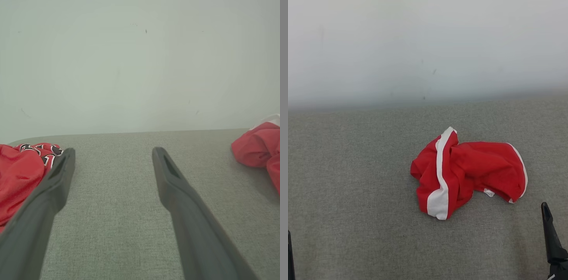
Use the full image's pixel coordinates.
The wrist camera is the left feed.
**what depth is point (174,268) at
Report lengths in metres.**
0.195 metres

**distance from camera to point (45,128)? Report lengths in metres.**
0.612 metres

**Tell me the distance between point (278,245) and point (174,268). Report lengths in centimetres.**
12.7 centimetres

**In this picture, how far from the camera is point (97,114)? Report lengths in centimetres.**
62.2 centimetres

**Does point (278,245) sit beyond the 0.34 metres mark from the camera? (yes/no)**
no

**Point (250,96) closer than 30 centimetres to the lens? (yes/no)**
no

